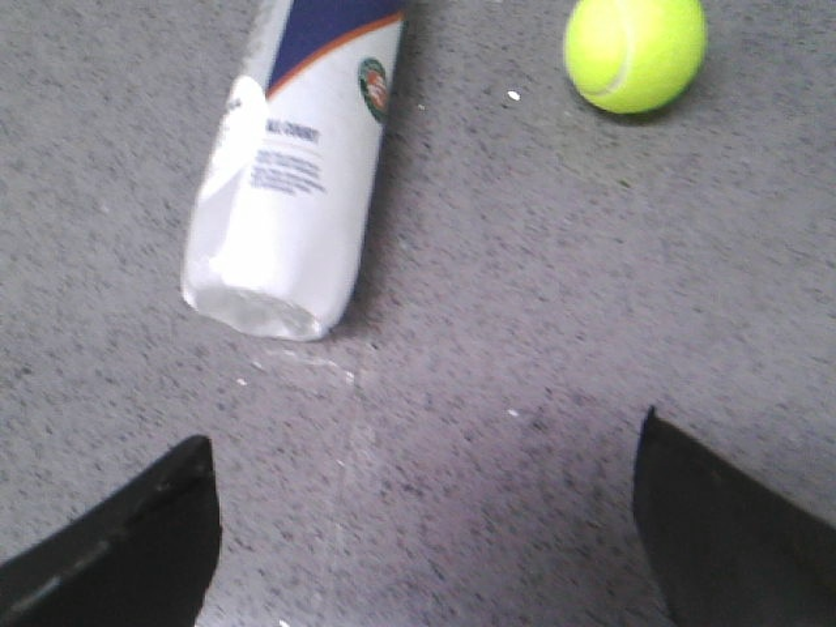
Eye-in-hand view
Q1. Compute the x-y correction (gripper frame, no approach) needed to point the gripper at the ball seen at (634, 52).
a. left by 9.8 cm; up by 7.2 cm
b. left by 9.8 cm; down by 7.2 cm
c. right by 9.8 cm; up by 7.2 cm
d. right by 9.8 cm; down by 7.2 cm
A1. c. right by 9.8 cm; up by 7.2 cm

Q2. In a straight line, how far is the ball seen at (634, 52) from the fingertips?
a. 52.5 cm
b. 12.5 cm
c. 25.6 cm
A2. c. 25.6 cm

